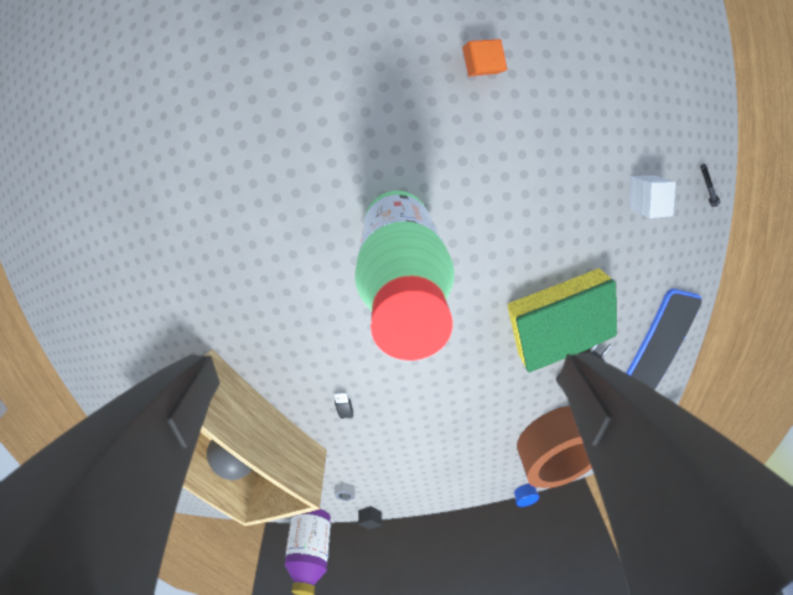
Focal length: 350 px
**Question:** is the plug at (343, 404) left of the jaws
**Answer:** yes

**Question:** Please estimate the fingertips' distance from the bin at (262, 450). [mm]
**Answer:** 260

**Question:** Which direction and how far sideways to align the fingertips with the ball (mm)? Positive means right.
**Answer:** -174

